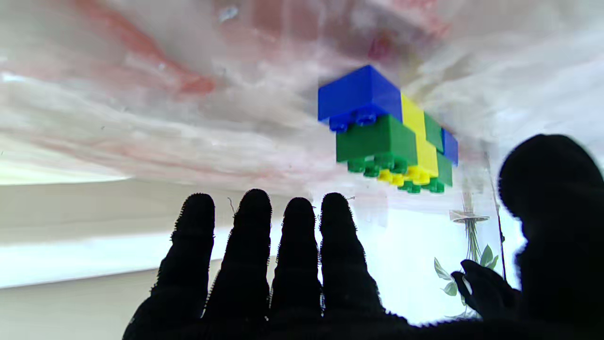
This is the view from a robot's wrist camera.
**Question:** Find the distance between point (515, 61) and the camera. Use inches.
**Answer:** ~4.4 inches

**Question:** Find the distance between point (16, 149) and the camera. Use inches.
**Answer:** ~11.2 inches

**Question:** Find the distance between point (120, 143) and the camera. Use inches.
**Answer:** ~9.8 inches

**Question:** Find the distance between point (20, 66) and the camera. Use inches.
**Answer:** ~5.2 inches

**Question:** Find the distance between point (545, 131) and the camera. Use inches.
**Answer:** ~7.1 inches

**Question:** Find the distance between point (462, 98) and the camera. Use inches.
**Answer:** ~5.7 inches

